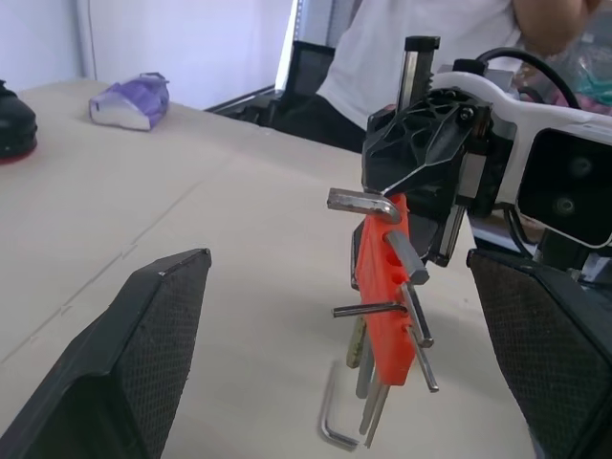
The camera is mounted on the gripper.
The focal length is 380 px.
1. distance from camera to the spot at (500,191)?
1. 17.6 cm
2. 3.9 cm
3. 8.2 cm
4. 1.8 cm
1. 17.6 cm
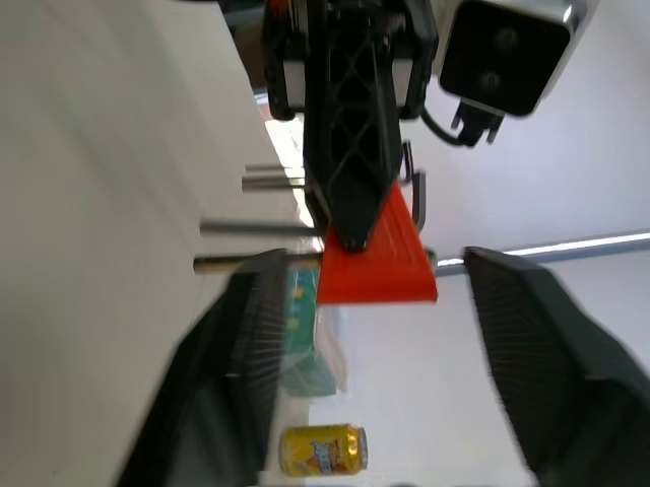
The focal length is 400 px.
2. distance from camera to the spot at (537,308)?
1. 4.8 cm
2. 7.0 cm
2. 7.0 cm
